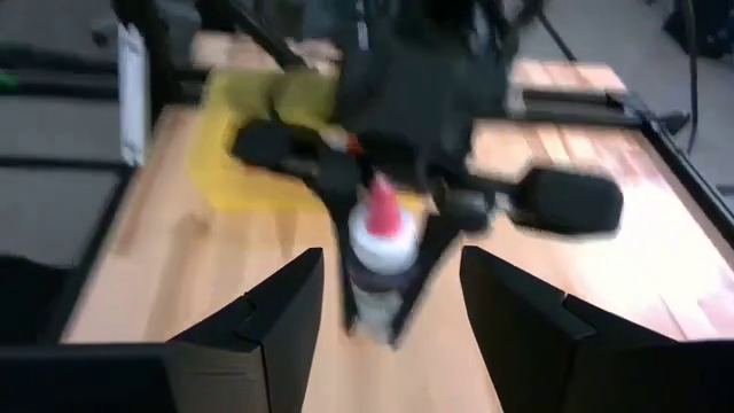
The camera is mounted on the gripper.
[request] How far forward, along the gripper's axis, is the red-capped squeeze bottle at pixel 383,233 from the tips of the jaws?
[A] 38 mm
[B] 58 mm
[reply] A
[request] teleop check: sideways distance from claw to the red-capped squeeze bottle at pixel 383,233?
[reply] 3 mm left
